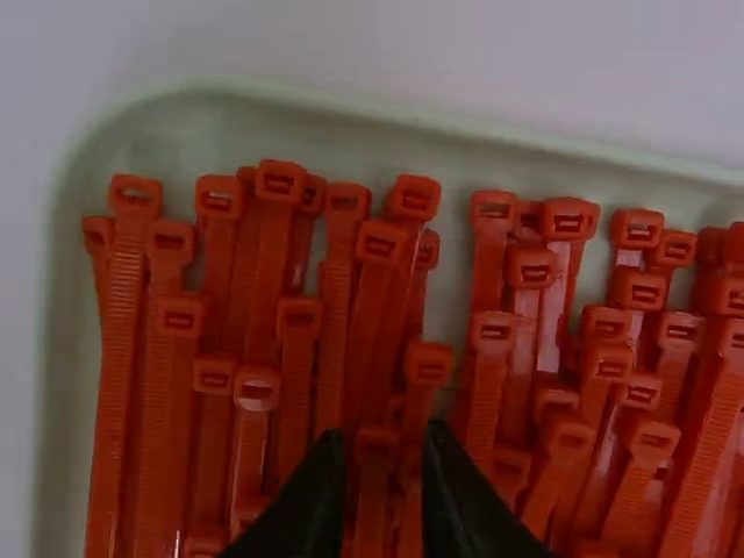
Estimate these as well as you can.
Aligning the TCP with the tray @ (174,134) requires a shift to the left.
The TCP, moving up or down in the tool frame to center on the tray @ (174,134), needs to go 0.059 m up.
Looking down the gripper's axis, the fingertips are behind the tray @ (174,134) by 0.029 m.
